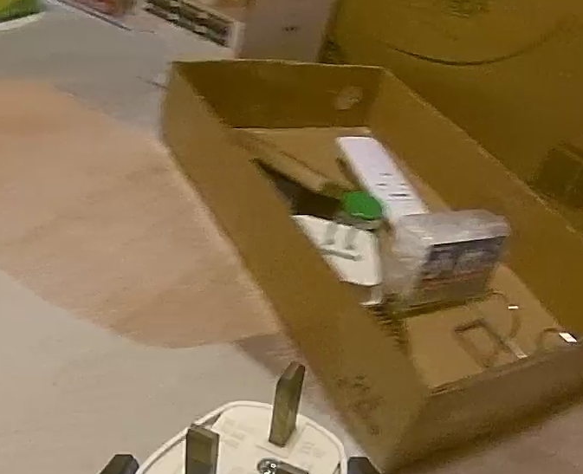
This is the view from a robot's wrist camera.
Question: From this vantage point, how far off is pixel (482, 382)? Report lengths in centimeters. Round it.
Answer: 29

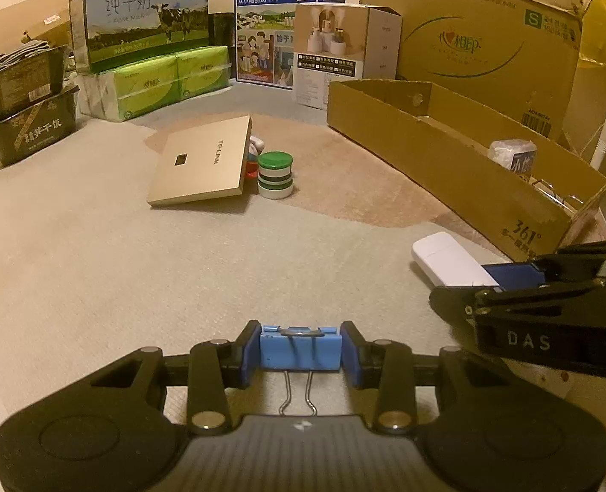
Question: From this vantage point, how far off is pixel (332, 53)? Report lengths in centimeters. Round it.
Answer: 42

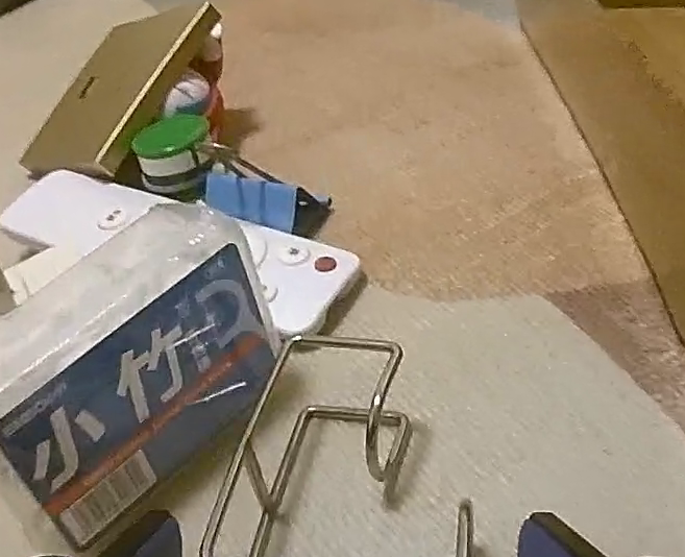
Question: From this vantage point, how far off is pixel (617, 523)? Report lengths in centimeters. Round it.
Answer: 17

